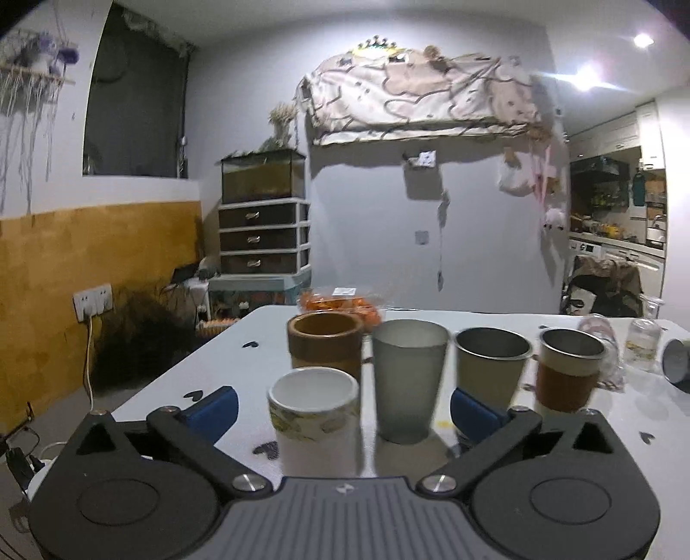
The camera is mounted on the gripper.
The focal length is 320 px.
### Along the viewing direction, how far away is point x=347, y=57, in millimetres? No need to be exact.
1079

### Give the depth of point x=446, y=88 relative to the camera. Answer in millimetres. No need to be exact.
1031

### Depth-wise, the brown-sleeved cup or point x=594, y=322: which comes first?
brown-sleeved cup

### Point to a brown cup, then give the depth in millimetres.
x=324, y=345, 279 mm

